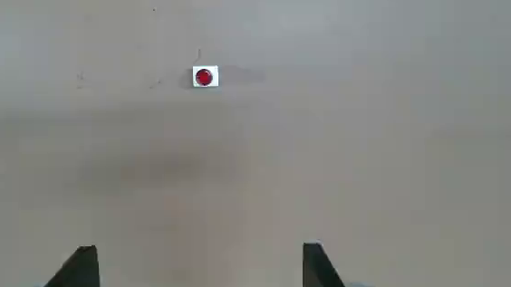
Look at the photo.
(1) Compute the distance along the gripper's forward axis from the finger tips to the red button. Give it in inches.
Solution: 14.0
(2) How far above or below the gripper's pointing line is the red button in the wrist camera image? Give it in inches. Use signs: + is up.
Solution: 3.2
